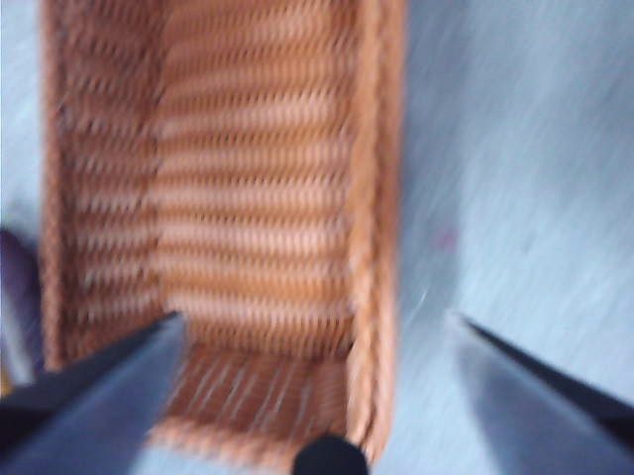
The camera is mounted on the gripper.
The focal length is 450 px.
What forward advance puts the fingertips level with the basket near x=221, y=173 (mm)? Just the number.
145

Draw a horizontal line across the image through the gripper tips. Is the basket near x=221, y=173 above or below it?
above

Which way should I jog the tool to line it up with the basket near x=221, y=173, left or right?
left

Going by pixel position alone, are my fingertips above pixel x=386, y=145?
no

